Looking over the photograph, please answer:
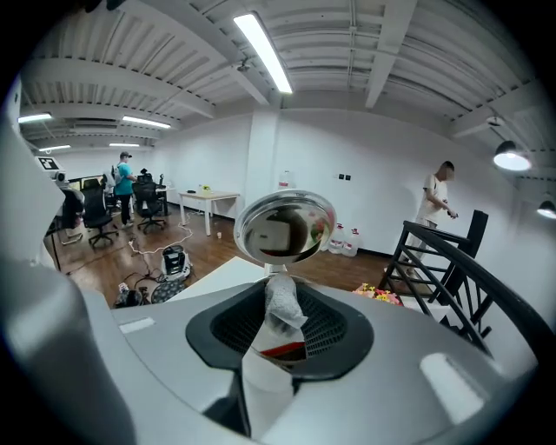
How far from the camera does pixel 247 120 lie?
2432 mm

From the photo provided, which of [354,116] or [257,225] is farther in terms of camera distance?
[354,116]

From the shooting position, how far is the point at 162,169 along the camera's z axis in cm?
393.2

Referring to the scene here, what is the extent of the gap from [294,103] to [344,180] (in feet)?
5.799

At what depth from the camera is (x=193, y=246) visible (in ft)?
6.343

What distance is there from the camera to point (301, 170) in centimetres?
234.0

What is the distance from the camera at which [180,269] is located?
1.235m

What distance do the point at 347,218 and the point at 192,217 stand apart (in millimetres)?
3731

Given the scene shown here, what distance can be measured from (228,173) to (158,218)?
233.1 cm

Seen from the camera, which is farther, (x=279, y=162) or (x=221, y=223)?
(x=221, y=223)

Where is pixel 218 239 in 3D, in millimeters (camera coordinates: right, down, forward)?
(-1134, 355, 2321)

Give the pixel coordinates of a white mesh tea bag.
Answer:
(280, 301)

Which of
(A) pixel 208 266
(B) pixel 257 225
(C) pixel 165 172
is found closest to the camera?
(B) pixel 257 225

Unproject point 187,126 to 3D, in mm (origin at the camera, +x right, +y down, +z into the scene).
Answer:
(-2845, -2925, 3053)

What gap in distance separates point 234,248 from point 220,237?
0.474 metres

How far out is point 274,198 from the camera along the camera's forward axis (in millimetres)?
127

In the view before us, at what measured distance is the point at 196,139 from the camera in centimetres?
302.2

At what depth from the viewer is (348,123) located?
1.820 m
